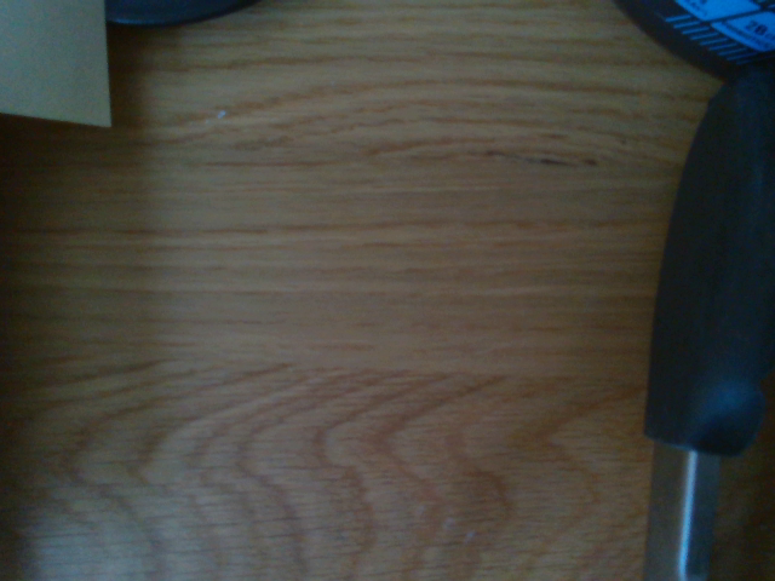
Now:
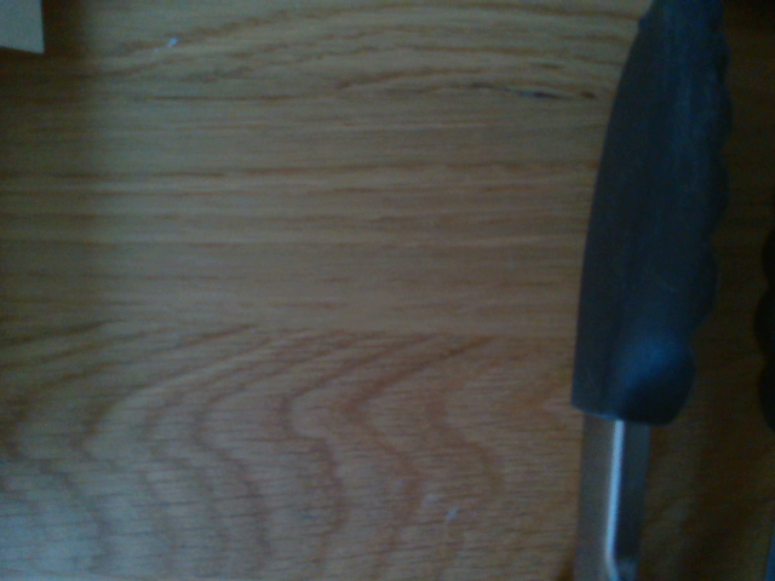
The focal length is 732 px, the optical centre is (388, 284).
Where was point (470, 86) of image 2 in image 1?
[485, 153]
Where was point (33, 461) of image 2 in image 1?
[94, 487]
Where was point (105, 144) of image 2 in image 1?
[162, 204]
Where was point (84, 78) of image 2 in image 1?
[143, 145]
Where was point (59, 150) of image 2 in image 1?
[121, 209]
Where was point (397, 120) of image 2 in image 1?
[421, 183]
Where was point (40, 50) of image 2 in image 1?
[108, 124]
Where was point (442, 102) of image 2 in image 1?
[460, 167]
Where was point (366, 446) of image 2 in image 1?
[392, 474]
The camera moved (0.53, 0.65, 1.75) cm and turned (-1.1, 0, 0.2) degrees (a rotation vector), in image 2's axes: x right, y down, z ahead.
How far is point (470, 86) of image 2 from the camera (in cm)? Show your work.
Same point in image 1: (485, 153)
Lens distortion: small
Corrected for the turn = (485, 153) rotated by (1.1, 0, -0.2) degrees = (485, 138)
Shift in y = 138 - 86 = 52 px
Pixels from centre = 138 - 284 = -146 px
Depth = (focal length * move down - pixels from centre * move ahead) / shift = (732 * 0.65 - (-146) * 1.75) / 52 = (475.8 - (-255.5)) / 52 = 731.3 / 52 = 14.1 cm
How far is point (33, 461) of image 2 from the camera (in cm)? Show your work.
Same point in image 1: (94, 487)
Lens distortion: small
Corrected for the turn = (94, 487) rotated by (1.1, 0, -0.2) degrees = (96, 473)
Shift in x = 96 - 33 = 63 px
Pixels from centre = 96 - 388 = -292 px
Depth = (focal length * move right - pixels from centre * move ahead) / shift = (732 * 0.53 - (-292) * 1.75) / 63 = (387.96 - (-511)) / 63 = 898.96 / 63 = 14.3 cm
